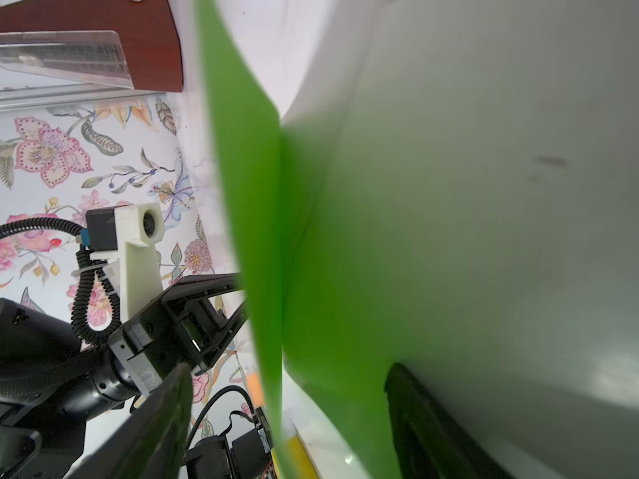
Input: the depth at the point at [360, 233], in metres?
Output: It's 0.096 m away.
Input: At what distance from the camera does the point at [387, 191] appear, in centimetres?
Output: It's roughly 7.9 cm from the lens.
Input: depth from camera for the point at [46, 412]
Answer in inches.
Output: Somewhere near 7.7 in.
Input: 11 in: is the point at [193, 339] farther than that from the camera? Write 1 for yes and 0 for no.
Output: 0
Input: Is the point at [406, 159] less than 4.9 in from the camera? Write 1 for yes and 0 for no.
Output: 1
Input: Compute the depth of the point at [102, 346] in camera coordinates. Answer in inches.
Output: Somewhere near 8.0 in.
